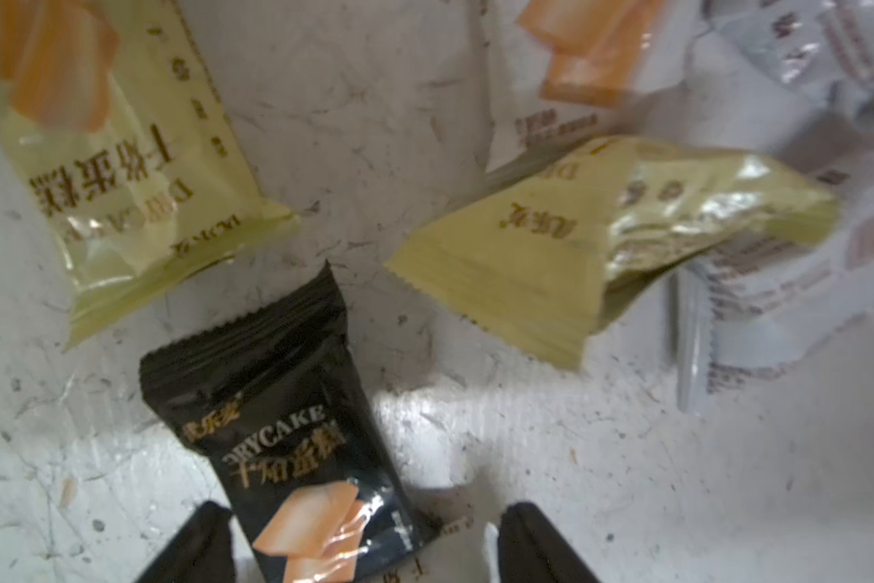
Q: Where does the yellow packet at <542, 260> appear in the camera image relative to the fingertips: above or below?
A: above
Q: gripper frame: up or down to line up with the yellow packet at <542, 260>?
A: up
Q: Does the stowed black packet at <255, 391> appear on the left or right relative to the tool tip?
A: left
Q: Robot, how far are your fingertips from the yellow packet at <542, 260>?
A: 0.06 m
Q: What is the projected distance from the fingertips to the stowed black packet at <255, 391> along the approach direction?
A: 0.02 m
